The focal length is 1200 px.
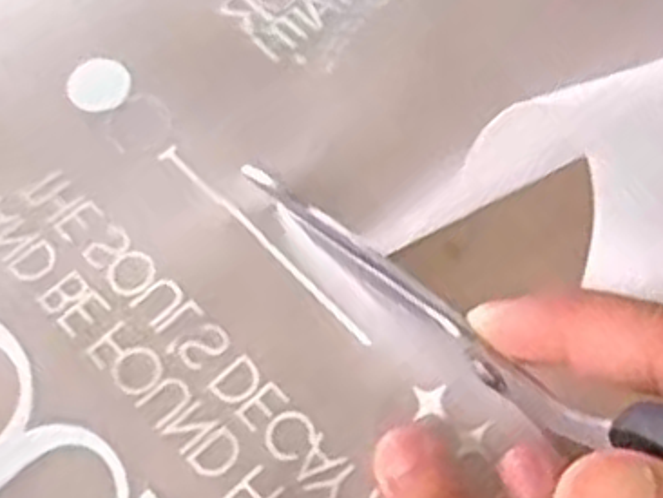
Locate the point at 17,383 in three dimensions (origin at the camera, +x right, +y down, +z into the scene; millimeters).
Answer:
(-68, 29, 273)

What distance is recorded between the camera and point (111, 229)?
287 millimetres

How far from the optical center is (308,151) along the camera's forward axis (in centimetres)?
29.0

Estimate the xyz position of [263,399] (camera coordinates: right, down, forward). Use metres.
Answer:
(-0.015, 0.033, 0.269)

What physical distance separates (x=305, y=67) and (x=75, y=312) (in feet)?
0.27

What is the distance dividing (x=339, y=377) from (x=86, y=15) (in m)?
0.12

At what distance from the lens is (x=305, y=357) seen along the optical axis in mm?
272

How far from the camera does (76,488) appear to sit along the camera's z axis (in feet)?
0.86

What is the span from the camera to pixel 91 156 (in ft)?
0.97

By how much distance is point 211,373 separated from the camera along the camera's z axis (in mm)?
271

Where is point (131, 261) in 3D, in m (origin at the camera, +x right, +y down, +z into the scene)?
(-0.046, 0.003, 0.283)

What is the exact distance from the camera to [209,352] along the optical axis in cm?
27.3

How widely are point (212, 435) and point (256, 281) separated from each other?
0.118 feet

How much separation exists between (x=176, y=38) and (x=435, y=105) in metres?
0.07

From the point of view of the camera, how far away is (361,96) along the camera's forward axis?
299 mm

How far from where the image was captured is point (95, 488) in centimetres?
26.4
